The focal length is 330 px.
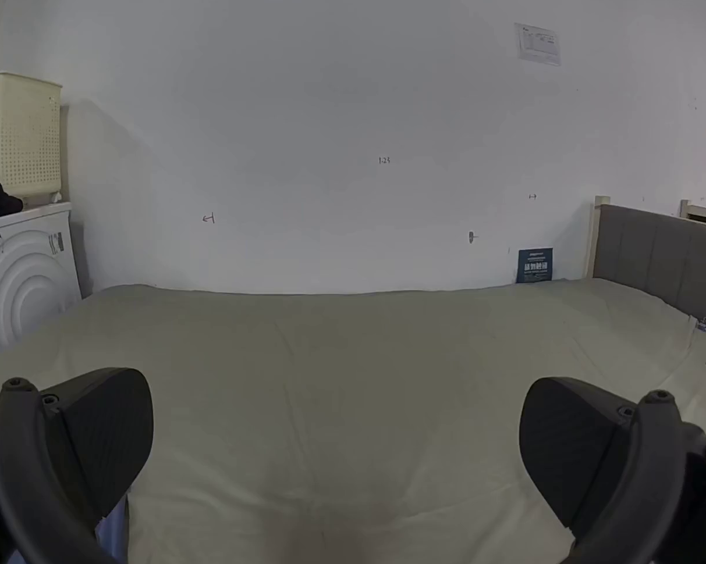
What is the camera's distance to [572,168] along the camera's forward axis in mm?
1133

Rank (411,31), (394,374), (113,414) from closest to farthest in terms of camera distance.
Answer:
(113,414) → (394,374) → (411,31)

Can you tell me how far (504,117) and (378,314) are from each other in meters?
0.87

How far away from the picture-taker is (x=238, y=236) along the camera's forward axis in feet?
3.76

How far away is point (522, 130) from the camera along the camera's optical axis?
1.08m

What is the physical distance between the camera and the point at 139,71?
36.04 inches

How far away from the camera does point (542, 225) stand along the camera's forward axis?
120.4cm

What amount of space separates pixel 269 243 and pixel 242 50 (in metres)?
0.73

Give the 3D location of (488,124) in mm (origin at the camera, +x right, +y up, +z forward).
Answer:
(514, 567, 1066)

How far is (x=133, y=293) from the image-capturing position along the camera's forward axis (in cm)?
104.6

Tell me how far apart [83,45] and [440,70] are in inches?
60.23

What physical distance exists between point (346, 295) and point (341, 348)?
358mm

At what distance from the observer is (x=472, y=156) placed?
1.10 meters

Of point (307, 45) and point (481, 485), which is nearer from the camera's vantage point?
point (481, 485)

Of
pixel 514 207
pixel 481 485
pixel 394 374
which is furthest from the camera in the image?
pixel 514 207

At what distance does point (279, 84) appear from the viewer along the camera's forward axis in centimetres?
98.3

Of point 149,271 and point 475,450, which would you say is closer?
point 475,450

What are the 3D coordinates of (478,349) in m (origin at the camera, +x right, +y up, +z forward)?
(0.306, -0.172, 0.771)

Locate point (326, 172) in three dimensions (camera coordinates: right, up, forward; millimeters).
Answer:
(-90, 378, 1093)

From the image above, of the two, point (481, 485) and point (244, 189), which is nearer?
point (481, 485)

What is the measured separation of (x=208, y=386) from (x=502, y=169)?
118.3cm

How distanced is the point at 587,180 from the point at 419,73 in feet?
2.83

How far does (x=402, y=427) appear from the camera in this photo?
0.54 meters
